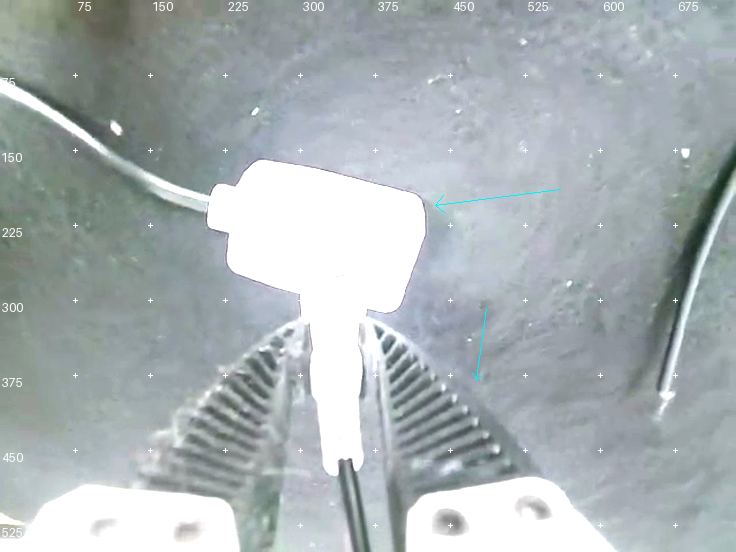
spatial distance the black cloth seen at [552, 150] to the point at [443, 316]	6.0cm
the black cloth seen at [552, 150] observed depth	14.2cm
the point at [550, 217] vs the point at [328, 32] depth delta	2.1cm
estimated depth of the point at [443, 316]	16.8cm
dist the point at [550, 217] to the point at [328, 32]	8.0cm
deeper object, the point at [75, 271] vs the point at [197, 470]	the point at [75, 271]
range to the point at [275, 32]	13.1cm
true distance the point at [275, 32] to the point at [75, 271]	9.6cm
